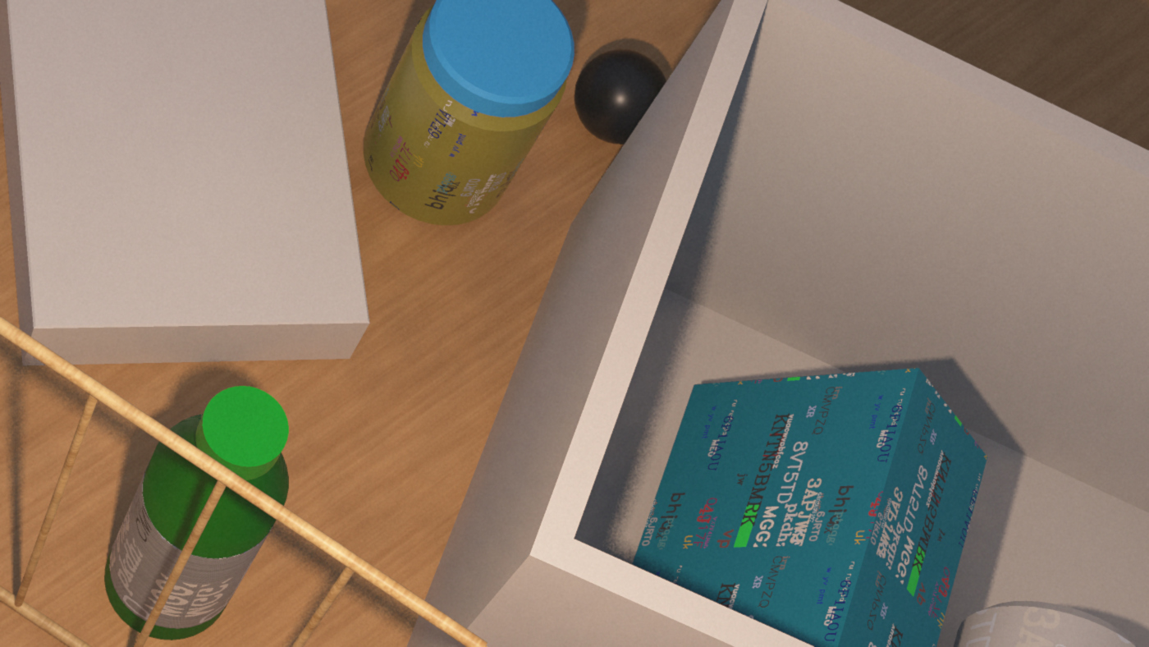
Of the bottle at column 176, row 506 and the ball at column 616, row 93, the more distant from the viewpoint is the ball.
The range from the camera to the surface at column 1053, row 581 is 44.7 inches.
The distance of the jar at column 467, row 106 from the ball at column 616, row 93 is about 4.6 inches.
